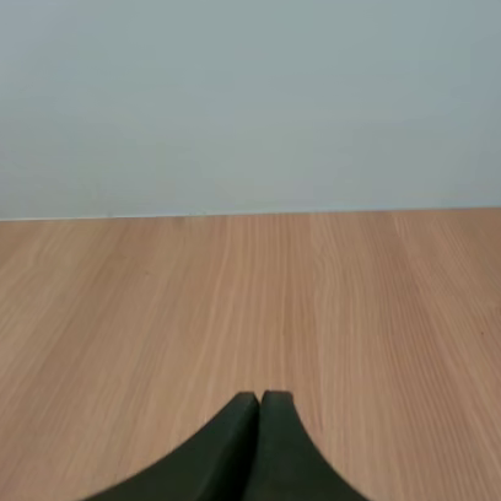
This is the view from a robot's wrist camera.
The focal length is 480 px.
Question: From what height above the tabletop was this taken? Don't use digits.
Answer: twenty-two centimetres

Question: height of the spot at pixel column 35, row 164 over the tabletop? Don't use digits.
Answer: six centimetres

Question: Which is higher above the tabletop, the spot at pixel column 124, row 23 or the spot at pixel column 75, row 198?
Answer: the spot at pixel column 124, row 23

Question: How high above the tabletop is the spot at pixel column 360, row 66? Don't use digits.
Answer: fourteen centimetres

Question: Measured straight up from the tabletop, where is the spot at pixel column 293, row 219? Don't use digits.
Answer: zero centimetres

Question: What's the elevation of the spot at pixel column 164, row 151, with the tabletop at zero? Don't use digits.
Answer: seven centimetres

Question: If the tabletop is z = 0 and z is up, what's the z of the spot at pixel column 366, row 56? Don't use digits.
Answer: fourteen centimetres

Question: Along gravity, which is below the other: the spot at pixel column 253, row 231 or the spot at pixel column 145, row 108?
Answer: the spot at pixel column 253, row 231

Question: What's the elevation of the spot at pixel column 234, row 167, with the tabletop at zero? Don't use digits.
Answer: five centimetres

